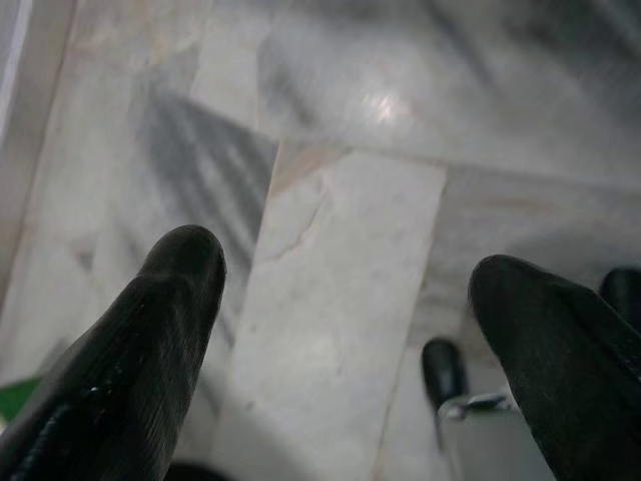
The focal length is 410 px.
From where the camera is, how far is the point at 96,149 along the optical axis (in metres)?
0.793

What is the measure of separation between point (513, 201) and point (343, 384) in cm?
40.6

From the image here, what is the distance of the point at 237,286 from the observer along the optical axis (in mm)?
720

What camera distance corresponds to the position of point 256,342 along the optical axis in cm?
71.2

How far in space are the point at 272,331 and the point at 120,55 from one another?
603 millimetres

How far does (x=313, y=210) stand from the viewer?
69.9 centimetres

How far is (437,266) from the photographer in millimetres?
663

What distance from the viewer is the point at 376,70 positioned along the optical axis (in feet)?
2.254

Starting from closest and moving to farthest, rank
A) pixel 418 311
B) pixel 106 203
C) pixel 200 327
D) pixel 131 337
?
1. pixel 131 337
2. pixel 200 327
3. pixel 418 311
4. pixel 106 203

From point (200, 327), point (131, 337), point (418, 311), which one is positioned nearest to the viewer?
point (131, 337)

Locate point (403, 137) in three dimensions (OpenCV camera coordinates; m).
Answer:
(0.131, -0.168, 0.676)

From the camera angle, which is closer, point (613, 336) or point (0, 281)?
point (613, 336)

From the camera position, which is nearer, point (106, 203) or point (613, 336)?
point (613, 336)

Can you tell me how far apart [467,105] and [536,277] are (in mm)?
649

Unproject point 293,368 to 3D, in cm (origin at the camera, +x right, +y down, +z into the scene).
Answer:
(-5.1, 22.1, 69.8)

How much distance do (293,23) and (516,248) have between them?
1.758 feet

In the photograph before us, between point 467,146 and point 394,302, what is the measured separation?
27.8cm

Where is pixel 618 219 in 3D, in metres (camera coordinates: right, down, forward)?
(0.453, -0.030, 0.623)

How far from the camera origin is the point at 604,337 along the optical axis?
65 mm

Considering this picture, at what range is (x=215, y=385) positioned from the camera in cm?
72.5

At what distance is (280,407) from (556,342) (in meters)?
0.696

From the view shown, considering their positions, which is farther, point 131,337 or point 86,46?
point 86,46

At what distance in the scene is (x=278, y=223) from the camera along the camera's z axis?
0.710 metres
